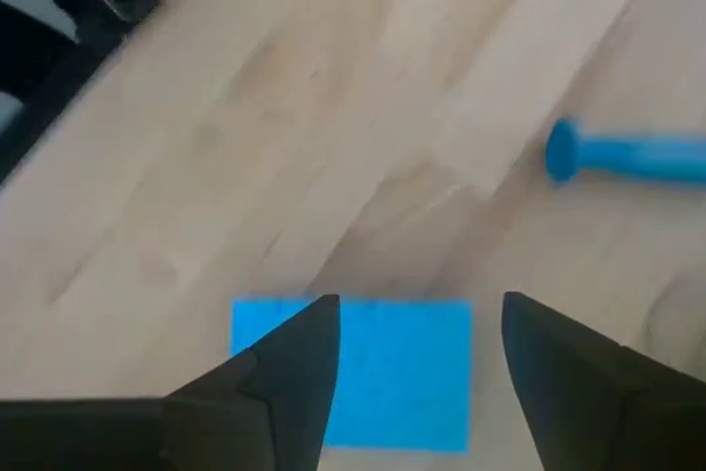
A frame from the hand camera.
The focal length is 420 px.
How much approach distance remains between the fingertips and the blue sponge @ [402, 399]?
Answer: 4.8 cm
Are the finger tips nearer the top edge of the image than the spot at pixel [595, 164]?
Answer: no
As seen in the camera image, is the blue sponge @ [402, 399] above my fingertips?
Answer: no
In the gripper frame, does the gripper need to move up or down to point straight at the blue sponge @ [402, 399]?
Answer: down
